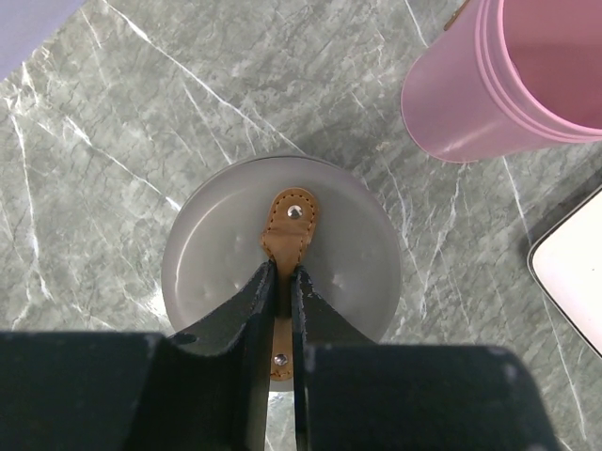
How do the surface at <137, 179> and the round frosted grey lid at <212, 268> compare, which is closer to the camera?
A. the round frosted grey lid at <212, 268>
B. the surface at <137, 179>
A. the round frosted grey lid at <212, 268>
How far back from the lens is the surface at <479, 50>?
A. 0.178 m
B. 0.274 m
A. 0.178 m
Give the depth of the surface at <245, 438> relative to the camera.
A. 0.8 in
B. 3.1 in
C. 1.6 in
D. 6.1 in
B. 3.1 in
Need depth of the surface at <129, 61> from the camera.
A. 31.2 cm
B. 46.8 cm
A. 31.2 cm
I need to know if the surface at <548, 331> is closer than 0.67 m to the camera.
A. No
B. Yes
B. Yes
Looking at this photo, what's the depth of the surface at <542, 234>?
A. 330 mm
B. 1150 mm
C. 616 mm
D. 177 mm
A. 330 mm
